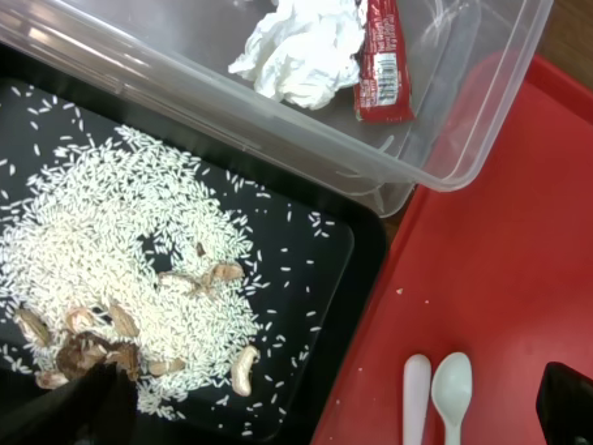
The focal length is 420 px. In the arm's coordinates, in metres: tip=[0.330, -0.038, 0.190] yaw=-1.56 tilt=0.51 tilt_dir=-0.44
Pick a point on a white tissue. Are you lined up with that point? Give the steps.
White tissue: at (297, 59)
Where the gripper would land: (265, 285)
Error right in the picture ≈ 0.016 m
Error up in the picture ≈ 0.143 m
Picture right, in the arm's axes = (cos(yaw), sin(yaw)) = (cos(-1.56), sin(-1.56)) = (0.011, -1.000)
Picture up, in the arm's axes = (-sin(yaw), cos(yaw)) = (1.000, 0.011)
Move = error right × picture right + error up × picture up = 0.016 × (0.011, -1.000) + 0.143 × (1.000, 0.011) = (0.143, -0.014) m
New position = tip + move = (0.330, -0.038) + (0.143, -0.014) = (0.473, -0.052) m
Distance to move = √(0.143² + (-0.014)²) = 0.144 m
Lined up (within 0.02 m)? 0.144 ≥ 0.02, so no
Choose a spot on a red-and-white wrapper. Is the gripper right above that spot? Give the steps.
Red-and-white wrapper: at (383, 86)
Where the gripper would land: (265, 285)
Error right in the picture ≈ 0.073 m
Error up in the picture ≈ 0.133 m
Picture right, in the arm's axes = (cos(yaw), sin(yaw)) = (cos(-1.56), sin(-1.56)) = (0.011, -1.000)
Picture up, in the arm's axes = (-sin(yaw), cos(yaw)) = (1.000, 0.011)
Move = error right × picture right + error up × picture up = 0.073 × (0.011, -1.000) + 0.133 × (1.000, 0.011) = (0.134, -0.072) m
New position = tip + move = (0.330, -0.038) + (0.134, -0.072) = (0.464, -0.110) m
Distance to move = √(0.134² + (-0.072)²) = 0.152 m
Lined up (within 0.02 m)? 0.152 ≥ 0.02, so no
